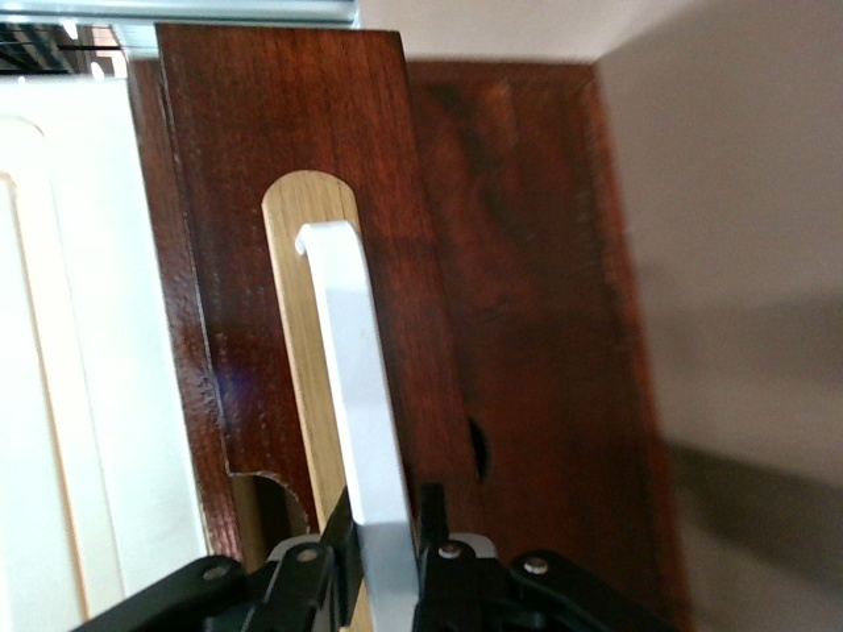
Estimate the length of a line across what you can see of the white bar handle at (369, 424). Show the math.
Actual span ≈ 1.4 cm
Opposite edges: (339, 431), (394, 420)
Apparent span = sqrt((394 - 339)^2 + (431 - 420)^2) = 56 px
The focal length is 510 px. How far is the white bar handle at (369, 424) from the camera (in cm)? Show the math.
Distance = focal length * actual span / apparent span = 510 * 1.4 / 56 = 12.8 cm
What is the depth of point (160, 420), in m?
0.184
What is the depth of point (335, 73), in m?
0.161
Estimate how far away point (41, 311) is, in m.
0.175
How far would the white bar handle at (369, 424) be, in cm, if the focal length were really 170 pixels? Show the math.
Distance = focal length * actual span / apparent span = 170 * 1.4 / 56 = 4.2 cm
